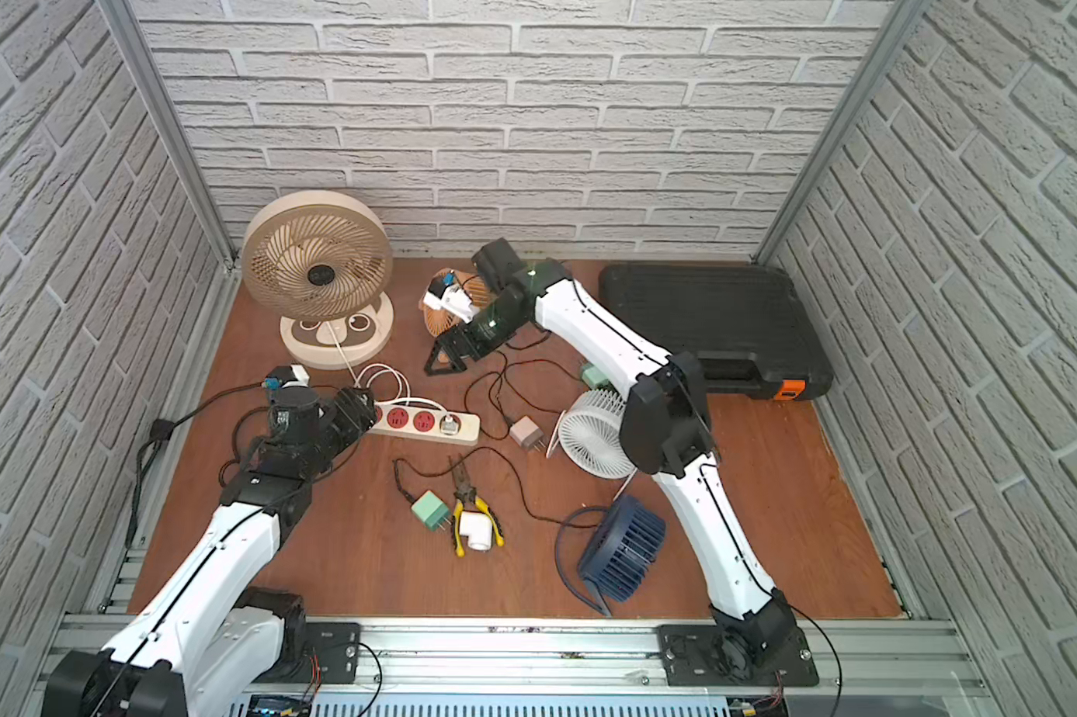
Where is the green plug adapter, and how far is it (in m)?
(429, 508), 0.858 m
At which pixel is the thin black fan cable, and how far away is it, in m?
(411, 499), 0.878 m
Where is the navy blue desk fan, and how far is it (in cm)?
(621, 549), 72.0 cm
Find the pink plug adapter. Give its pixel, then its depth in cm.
(526, 432), 94.6 cm
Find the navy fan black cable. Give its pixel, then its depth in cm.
(591, 507), 88.6 cm
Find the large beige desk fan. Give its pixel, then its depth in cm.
(321, 261), 87.1 cm
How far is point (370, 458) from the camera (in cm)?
93.2
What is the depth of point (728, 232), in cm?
122.3
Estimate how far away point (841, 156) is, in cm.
101.6
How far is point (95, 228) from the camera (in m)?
0.83
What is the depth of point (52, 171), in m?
0.73
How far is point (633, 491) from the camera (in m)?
0.90
